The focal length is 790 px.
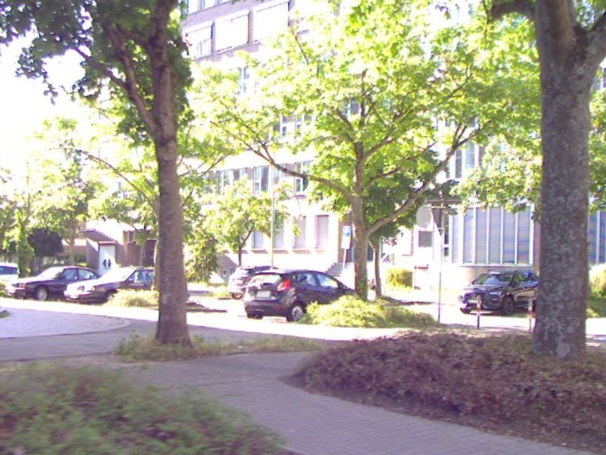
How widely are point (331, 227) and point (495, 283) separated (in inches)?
877

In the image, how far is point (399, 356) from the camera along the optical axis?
826 centimetres

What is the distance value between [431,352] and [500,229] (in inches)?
1477

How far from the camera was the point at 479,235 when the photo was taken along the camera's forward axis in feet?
148

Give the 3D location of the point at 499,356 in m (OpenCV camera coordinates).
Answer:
(1.91, 1.25, 8.33)

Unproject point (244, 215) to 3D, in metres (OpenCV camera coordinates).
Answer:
(-3.10, -0.58, 41.81)

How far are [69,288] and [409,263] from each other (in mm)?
23767

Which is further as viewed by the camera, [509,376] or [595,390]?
[509,376]

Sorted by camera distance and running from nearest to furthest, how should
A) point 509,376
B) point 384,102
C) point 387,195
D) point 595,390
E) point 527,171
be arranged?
point 595,390, point 509,376, point 384,102, point 527,171, point 387,195

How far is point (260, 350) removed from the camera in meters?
11.3

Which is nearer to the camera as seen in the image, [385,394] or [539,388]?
[539,388]

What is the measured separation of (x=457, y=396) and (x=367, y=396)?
2.78 feet

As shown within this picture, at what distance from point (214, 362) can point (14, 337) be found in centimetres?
400

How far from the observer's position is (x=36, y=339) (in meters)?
11.5

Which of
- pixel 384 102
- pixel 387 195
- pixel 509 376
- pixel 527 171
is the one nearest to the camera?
pixel 509 376

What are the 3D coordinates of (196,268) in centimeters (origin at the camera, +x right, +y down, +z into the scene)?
(-717, 268, 5321)

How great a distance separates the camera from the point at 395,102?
20.5m

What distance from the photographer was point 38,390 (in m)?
6.50

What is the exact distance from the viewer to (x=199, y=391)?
735 centimetres

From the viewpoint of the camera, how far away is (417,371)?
7.95 metres

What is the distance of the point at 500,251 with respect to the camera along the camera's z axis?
4452 centimetres

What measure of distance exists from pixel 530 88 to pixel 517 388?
14.5 m

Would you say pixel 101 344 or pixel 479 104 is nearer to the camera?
pixel 101 344
